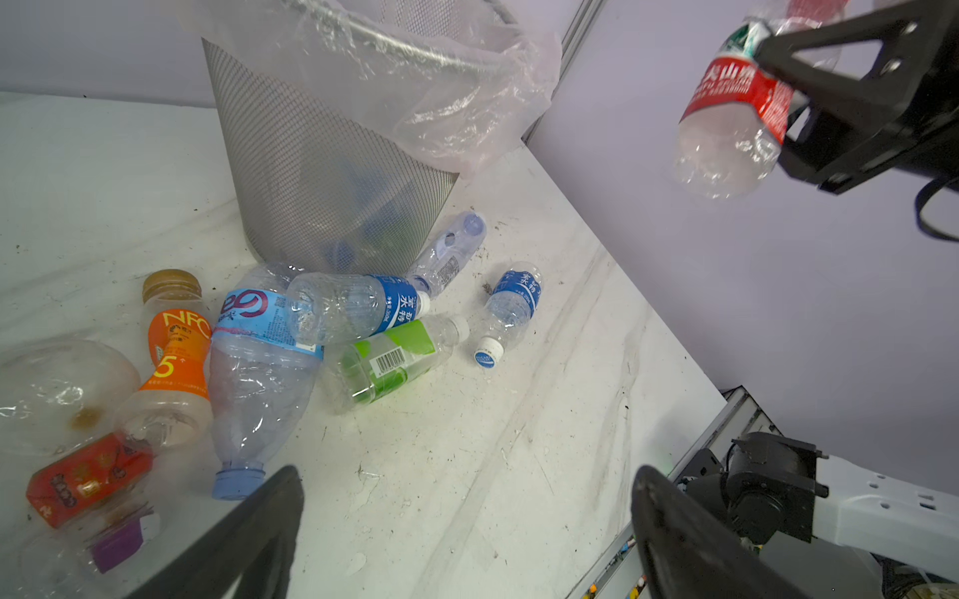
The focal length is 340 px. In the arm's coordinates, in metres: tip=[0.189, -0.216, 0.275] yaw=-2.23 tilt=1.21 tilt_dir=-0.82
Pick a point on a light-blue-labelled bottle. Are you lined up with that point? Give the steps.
Light-blue-labelled bottle: at (511, 304)
Spot straight below the gripper: (342, 567)
Offset right in the image: about 0.145 m
Offset up in the image: about 0.253 m
Image right, in the arm's axes = (cos(yaw), sin(yaw)) = (cos(-2.23), sin(-2.23)) = (-0.612, -0.790)
Image up, in the arm's axes = (-sin(yaw), cos(yaw)) = (0.790, -0.612)
Move = offset right * image right + offset up * image up = 0.145 * (-0.612, -0.790) + 0.253 * (0.790, -0.612) = (0.111, -0.269) m
Target = tip + move = (0.189, -0.216) + (0.111, -0.269) = (0.300, -0.485) m
Length of the move = sqrt(0.111^2 + (-0.269)^2) = 0.291 m
Lined up (within 0.02 m)? 0.291 >= 0.02, so no
